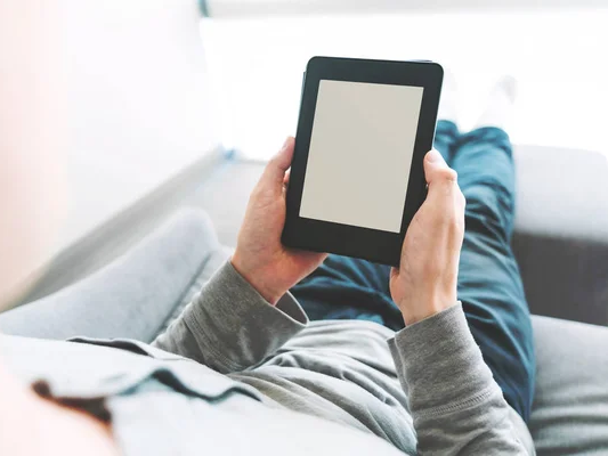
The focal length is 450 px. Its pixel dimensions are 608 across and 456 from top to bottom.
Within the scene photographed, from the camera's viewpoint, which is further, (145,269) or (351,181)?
(145,269)

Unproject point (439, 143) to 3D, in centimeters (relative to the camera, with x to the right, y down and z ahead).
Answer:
(34, -21, 112)

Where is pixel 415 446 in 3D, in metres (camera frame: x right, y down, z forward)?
(0.13, 0.26, 0.53)

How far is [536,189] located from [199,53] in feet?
5.43

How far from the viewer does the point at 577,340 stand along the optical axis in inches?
28.3

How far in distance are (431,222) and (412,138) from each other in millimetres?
108

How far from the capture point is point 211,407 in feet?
1.26

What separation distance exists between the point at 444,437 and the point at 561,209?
0.73m

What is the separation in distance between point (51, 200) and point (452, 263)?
0.42m

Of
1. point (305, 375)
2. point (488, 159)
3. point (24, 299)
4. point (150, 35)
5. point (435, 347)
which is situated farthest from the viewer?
point (150, 35)

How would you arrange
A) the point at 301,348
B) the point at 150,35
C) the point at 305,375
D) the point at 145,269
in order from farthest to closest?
the point at 150,35
the point at 145,269
the point at 301,348
the point at 305,375

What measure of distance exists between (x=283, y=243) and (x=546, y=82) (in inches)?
62.4

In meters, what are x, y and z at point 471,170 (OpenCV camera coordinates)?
(0.38, -0.13, 1.00)

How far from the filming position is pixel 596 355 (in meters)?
0.69

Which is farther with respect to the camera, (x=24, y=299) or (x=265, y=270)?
(x=24, y=299)

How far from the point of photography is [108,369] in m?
0.37

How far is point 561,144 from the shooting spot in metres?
1.81

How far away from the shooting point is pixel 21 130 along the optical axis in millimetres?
412

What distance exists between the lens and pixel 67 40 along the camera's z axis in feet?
4.81

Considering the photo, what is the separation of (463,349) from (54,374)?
38cm

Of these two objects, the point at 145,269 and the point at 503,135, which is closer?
the point at 145,269

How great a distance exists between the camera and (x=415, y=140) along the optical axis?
21.0 inches

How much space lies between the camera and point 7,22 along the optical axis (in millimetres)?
1106
